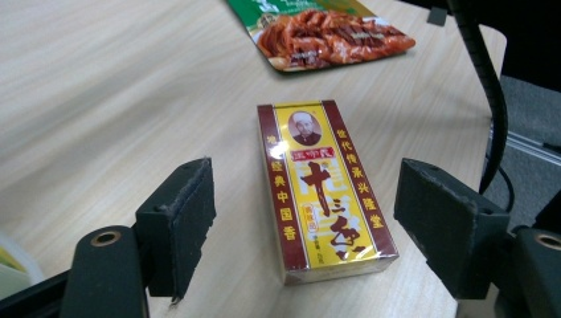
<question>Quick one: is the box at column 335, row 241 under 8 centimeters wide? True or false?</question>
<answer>true</answer>
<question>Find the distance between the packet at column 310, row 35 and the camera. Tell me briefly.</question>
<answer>29.4 centimeters or so.</answer>
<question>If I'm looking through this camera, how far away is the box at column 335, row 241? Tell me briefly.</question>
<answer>Estimated at 14.5 centimeters.</answer>
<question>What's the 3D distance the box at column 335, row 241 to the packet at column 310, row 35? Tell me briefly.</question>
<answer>Around 22.5 centimeters.</answer>
